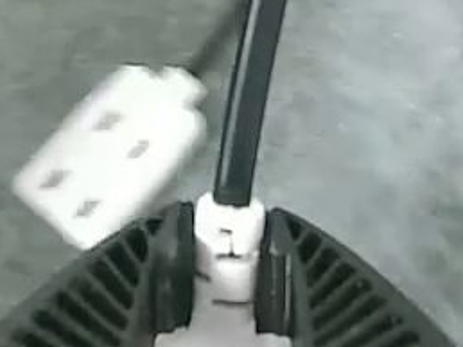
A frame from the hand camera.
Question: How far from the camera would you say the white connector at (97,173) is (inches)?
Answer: 9.8 in

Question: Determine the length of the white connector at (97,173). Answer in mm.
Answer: 62 mm

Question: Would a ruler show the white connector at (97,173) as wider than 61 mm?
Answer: no

